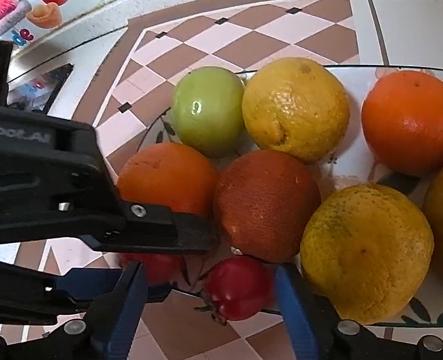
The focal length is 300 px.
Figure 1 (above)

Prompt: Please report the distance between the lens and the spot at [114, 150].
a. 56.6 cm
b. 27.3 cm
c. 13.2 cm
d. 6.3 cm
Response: b

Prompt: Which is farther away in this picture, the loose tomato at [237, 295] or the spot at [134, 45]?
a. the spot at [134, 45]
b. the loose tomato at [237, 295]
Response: a

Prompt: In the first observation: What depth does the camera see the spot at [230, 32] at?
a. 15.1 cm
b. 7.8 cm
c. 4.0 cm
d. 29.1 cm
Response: d

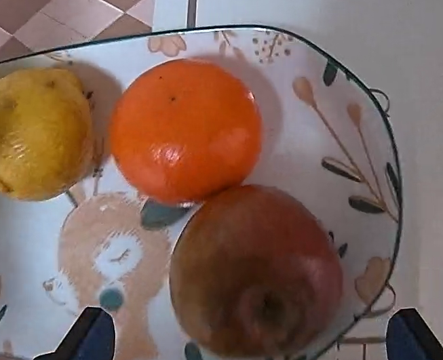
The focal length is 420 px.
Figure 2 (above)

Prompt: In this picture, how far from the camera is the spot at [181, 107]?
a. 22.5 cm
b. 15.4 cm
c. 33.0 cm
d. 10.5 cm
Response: b

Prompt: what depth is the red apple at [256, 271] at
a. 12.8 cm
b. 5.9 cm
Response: a

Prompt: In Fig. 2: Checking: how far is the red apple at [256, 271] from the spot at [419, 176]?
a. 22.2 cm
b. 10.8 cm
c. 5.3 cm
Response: b

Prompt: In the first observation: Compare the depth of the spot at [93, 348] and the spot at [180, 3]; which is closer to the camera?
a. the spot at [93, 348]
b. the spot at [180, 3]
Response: a

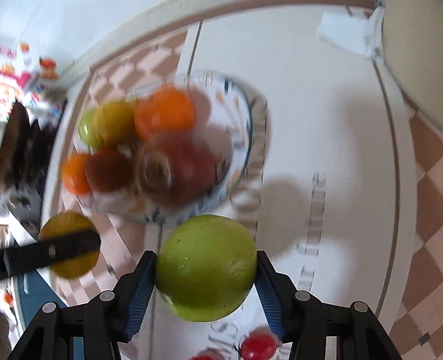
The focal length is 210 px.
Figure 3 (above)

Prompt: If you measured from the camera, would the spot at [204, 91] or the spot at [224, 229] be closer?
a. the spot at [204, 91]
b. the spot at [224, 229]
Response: b

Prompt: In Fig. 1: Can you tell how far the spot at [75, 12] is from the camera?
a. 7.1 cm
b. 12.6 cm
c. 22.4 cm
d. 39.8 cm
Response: d

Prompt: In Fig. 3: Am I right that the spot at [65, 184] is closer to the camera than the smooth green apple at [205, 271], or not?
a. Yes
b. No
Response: b

